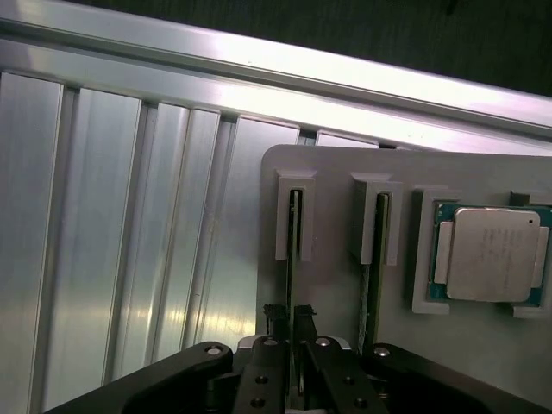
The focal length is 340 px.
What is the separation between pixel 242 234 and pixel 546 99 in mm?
162

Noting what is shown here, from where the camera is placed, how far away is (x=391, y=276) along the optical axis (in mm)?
165

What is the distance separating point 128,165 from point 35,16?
0.265 ft

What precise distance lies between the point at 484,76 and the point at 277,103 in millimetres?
1063

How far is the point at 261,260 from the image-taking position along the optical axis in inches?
6.57

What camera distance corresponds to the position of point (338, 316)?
0.168m

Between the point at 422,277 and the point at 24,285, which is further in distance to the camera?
the point at 24,285

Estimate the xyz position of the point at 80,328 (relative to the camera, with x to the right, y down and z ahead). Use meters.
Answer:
(-0.105, 0.063, 0.181)

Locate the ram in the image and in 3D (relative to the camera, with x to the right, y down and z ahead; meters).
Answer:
(295, 220), at (0.008, 0.004, 0.143)

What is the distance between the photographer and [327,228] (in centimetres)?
16.4

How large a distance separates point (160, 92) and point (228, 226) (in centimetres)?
7.3

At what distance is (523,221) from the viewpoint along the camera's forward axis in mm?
149

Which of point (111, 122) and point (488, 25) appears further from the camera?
point (488, 25)

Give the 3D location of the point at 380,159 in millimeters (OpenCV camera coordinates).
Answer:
(50, -24, 162)

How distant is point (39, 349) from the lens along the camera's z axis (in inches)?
7.24

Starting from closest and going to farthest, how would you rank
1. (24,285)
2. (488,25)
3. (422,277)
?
(422,277) → (24,285) → (488,25)

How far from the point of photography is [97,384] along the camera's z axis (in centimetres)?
18.5

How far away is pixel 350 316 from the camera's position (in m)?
0.168
